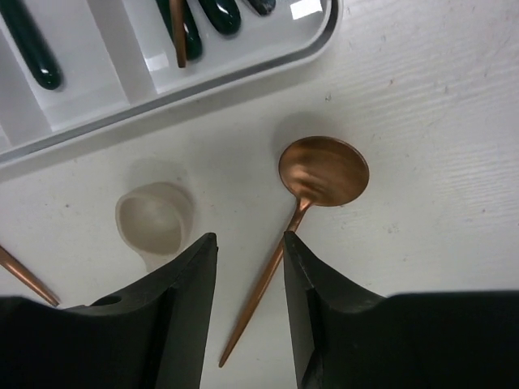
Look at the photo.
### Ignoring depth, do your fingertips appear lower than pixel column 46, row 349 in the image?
No.

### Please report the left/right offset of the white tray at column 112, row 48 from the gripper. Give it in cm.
7.8 centimetres to the left.

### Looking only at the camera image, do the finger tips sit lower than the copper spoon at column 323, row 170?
Yes.

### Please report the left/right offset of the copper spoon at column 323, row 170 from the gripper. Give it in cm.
3.9 centimetres to the right.

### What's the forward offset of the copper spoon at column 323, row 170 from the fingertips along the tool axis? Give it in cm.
4.0 centimetres more.

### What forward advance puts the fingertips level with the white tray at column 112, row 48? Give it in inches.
Estimated 3.8 inches.

